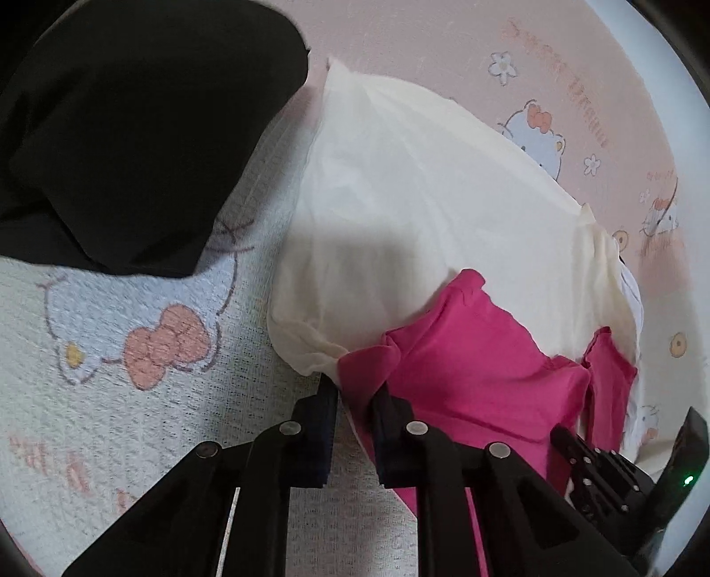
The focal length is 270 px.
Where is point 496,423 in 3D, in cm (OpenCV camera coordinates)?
(8.2, 6.9, 13.1)

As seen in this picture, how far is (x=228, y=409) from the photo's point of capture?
107 mm

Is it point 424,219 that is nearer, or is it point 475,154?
point 424,219

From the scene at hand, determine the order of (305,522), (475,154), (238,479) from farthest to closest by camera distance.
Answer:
(475,154) → (305,522) → (238,479)

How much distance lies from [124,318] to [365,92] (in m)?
0.264

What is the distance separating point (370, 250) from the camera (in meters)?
0.144

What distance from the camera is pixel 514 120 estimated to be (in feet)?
0.970

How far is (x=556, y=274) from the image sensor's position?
0.241 metres

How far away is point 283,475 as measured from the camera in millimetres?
61

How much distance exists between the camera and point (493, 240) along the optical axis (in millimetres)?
198

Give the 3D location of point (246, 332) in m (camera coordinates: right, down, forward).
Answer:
(-0.052, 0.014, 0.123)

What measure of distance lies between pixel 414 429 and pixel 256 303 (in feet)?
0.311

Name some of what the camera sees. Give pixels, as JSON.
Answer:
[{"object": "black cloth", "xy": [133, 133]}]

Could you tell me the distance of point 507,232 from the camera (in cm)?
21.5

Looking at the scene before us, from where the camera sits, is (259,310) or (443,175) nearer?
(259,310)

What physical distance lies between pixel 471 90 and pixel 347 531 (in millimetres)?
488

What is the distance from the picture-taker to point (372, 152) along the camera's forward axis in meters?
0.169

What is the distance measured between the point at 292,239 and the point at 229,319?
0.054m
